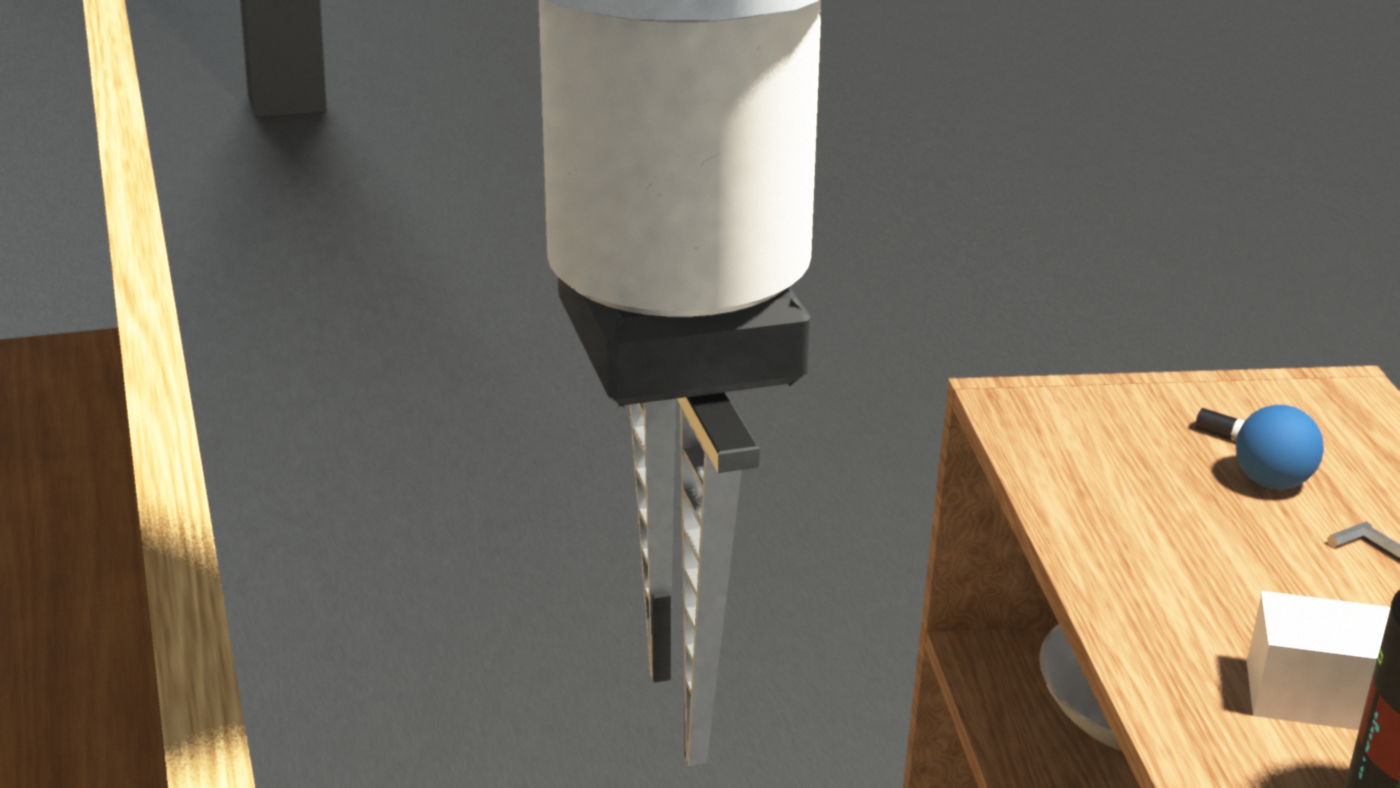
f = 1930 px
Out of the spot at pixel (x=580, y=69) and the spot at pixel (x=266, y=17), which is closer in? spot at pixel (x=580, y=69)
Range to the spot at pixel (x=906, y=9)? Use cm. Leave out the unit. 470
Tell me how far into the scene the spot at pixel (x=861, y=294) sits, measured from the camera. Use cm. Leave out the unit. 329
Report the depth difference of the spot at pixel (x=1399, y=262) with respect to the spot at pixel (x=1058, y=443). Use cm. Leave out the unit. 225
